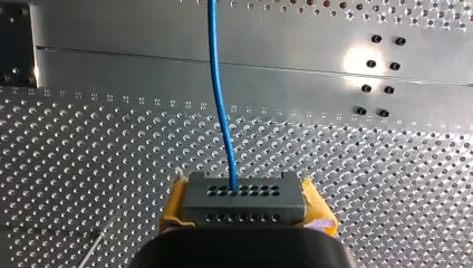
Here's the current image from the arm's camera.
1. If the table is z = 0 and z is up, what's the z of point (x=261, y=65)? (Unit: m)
0.000 metres.
